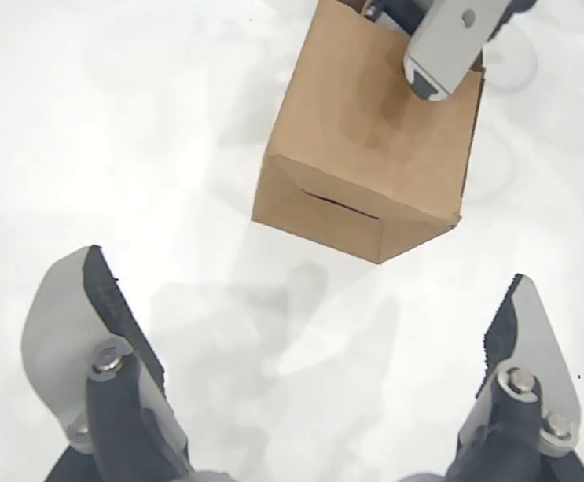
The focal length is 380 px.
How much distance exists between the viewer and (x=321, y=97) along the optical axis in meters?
0.147

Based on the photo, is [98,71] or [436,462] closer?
[436,462]

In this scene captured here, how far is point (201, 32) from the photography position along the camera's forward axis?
0.779 ft

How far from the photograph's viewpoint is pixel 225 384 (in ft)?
0.617

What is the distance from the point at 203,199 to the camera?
0.211m

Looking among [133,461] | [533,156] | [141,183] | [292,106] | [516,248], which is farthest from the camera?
[533,156]

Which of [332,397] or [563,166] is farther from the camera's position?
[563,166]

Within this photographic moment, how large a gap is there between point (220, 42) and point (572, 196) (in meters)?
0.273

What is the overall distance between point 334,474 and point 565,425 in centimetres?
14.5

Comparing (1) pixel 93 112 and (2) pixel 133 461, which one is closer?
(2) pixel 133 461

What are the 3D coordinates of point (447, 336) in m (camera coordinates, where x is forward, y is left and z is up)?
(0.219, -0.094, -0.057)

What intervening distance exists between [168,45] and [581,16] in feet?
1.189

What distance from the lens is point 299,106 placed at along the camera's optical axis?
0.144 m

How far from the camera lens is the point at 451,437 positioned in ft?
0.666

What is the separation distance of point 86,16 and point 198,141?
3.94 inches

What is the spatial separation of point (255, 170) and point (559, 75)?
10.74 inches

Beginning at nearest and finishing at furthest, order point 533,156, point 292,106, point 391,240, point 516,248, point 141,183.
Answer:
point 292,106
point 391,240
point 141,183
point 516,248
point 533,156

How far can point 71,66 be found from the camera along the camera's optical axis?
8.52 inches

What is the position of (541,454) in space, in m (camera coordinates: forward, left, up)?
(0.071, -0.052, -0.044)

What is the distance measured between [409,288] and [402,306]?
12mm

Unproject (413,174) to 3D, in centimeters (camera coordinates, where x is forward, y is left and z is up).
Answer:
(14.6, -4.8, 2.6)

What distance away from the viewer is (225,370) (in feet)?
0.622

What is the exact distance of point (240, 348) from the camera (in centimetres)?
19.4
